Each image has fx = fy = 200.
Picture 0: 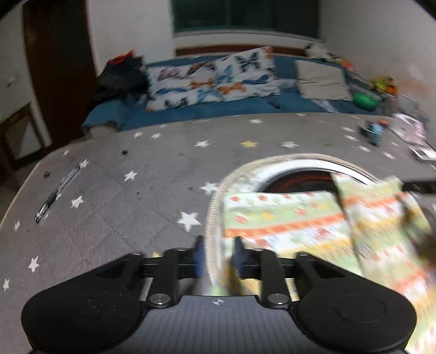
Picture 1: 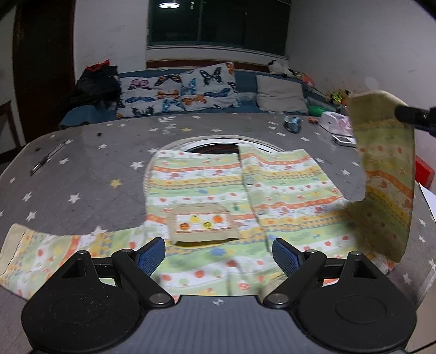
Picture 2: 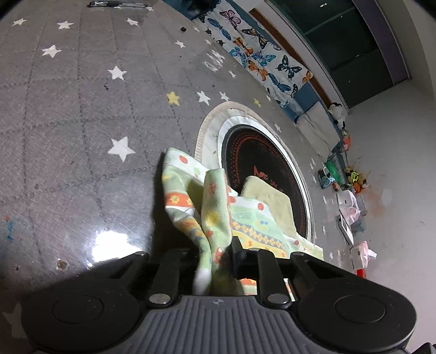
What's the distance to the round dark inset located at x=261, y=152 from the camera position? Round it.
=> 34cm
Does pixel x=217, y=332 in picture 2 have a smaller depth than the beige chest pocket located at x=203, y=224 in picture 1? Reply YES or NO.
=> YES
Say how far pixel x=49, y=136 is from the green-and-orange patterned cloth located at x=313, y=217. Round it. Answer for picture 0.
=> 265cm
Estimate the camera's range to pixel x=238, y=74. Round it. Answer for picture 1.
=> 187cm
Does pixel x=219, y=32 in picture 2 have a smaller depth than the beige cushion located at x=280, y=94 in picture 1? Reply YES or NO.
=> YES
